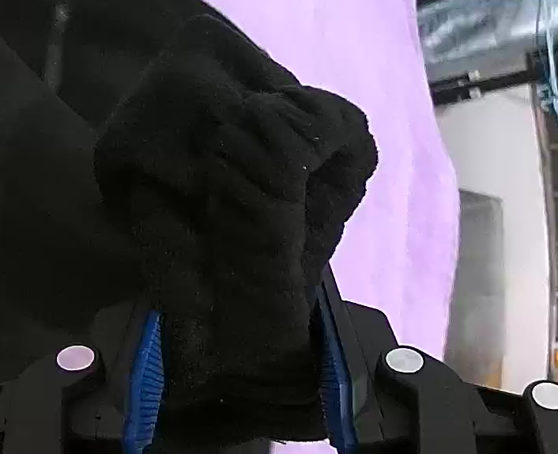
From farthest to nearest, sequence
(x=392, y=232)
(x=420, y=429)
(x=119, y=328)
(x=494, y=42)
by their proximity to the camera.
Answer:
1. (x=494, y=42)
2. (x=392, y=232)
3. (x=119, y=328)
4. (x=420, y=429)

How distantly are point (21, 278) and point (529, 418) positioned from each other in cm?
37.4

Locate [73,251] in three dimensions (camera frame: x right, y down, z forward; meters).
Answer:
(-0.170, 0.023, 0.385)

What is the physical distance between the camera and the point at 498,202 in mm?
1104

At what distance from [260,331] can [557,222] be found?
1282mm

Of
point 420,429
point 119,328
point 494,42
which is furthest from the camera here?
point 494,42

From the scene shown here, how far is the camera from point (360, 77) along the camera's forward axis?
27.10 inches

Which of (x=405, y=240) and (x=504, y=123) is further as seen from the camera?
(x=504, y=123)

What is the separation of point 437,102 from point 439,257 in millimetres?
427

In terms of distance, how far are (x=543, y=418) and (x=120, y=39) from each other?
1.472ft

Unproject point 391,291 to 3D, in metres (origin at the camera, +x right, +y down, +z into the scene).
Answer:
(0.159, 0.093, 0.679)

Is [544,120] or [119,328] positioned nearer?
[119,328]

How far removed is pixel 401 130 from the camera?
737mm

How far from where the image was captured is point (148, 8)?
434mm

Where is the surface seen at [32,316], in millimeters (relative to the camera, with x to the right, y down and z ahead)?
(-197, 78, 360)

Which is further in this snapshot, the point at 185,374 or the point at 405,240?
the point at 405,240

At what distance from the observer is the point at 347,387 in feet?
0.27

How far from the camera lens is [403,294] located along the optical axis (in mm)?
702

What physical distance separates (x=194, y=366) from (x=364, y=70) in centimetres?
66.3

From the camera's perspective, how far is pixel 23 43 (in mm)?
354

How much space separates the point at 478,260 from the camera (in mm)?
1004

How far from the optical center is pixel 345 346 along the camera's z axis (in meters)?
0.09

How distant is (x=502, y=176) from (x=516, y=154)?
0.07 m
